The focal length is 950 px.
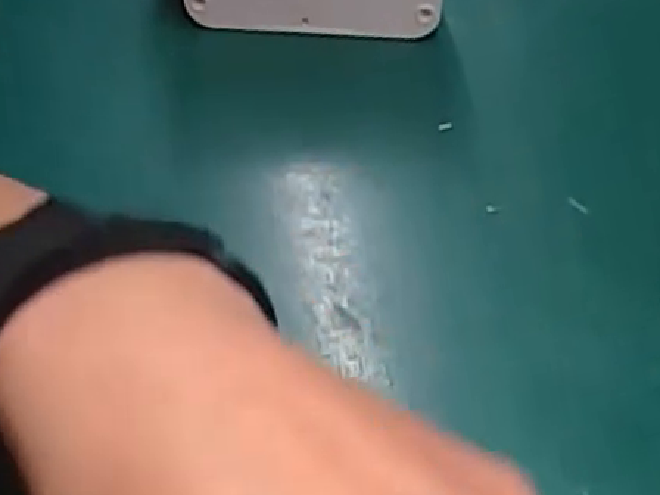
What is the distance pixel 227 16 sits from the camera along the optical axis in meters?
0.47

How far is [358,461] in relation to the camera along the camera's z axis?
167 mm

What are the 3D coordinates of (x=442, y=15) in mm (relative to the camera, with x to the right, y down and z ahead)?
(56, -115, 462)

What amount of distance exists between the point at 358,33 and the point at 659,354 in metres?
0.22

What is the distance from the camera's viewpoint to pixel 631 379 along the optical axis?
1.145 feet

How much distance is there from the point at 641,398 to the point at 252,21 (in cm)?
25.9

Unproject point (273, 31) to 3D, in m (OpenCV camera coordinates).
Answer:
(-0.028, -0.109, 0.477)

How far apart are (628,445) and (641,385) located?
2.7 cm

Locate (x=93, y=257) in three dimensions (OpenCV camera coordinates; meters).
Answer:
(-0.047, 0.002, 0.190)

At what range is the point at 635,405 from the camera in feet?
1.12

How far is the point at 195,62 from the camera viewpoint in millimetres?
510

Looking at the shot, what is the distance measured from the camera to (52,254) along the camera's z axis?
0.616ft

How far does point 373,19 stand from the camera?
0.47 m

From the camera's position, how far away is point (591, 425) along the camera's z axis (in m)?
0.34

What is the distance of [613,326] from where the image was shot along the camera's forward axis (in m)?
0.36

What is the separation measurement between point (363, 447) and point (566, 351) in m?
0.20
